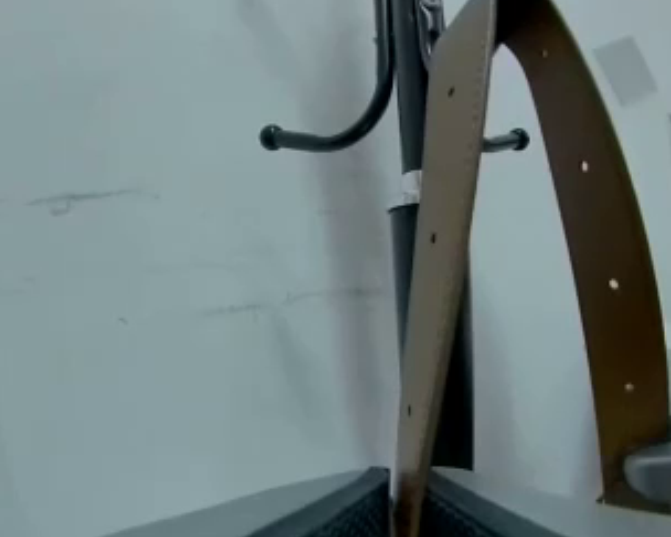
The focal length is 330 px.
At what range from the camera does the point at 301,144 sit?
267 mm

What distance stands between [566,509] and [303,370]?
424 mm

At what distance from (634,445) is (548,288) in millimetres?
623

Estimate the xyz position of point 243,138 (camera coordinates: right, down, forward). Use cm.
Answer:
(-12.7, -17.7, 45.2)

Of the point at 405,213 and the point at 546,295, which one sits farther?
the point at 546,295

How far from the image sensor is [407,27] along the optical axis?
18.8 centimetres

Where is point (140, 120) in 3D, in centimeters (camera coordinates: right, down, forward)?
(-25.7, -19.4, 40.9)

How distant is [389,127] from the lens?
53.2 cm

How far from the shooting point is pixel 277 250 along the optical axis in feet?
1.504

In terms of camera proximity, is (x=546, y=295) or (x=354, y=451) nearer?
(x=354, y=451)

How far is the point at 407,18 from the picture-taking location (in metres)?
0.188

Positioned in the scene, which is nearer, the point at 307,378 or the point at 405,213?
the point at 405,213

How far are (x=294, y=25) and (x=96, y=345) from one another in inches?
20.90

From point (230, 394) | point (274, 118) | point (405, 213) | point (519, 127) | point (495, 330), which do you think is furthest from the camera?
point (519, 127)

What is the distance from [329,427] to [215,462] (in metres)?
0.169

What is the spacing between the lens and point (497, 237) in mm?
599

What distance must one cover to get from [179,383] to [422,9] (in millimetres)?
453

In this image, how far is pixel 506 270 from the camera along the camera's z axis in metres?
0.603

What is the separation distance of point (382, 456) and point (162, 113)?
0.595 meters

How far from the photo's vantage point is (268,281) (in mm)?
451

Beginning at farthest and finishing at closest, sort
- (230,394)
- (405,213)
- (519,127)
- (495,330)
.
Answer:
(519,127)
(495,330)
(230,394)
(405,213)

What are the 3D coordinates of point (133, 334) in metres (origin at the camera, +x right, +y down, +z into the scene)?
(-0.252, 0.076, 0.392)

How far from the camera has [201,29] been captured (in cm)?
43.7
